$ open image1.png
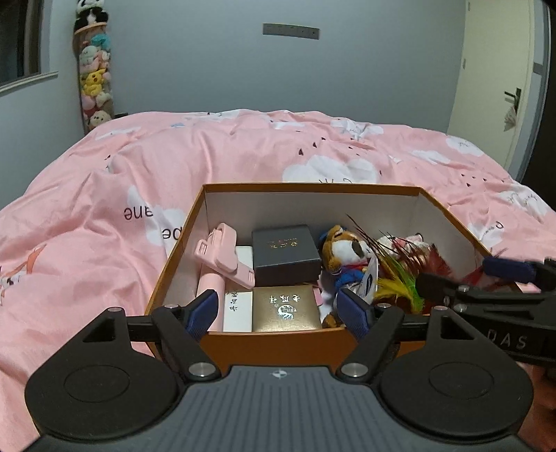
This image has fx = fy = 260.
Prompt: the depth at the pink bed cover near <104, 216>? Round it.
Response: Approx. 12 inches.

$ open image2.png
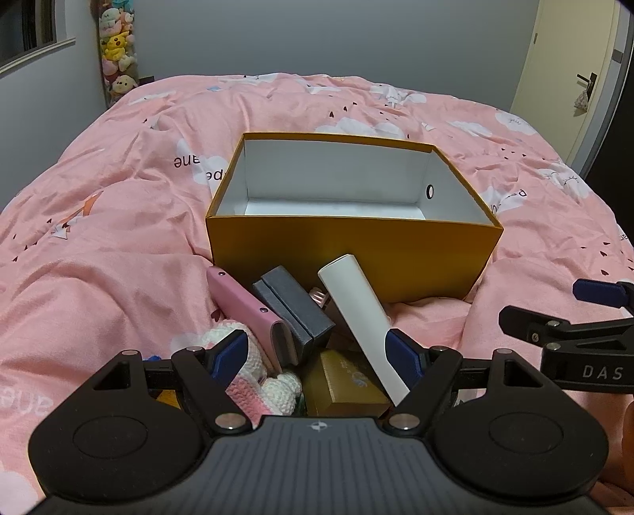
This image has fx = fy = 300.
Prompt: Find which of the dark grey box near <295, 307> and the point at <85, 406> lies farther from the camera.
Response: The dark grey box near <295, 307>.

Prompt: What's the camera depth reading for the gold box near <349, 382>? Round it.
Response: Approx. 9 inches.

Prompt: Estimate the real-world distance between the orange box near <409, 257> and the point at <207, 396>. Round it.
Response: Approx. 10 inches.

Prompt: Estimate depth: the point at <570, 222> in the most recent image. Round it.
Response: Approx. 14 inches.

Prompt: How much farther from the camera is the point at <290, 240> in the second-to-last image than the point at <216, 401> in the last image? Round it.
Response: 9 inches.

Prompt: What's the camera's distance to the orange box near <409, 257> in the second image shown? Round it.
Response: Approx. 11 inches.

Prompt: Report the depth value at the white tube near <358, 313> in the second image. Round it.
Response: Approx. 9 inches.

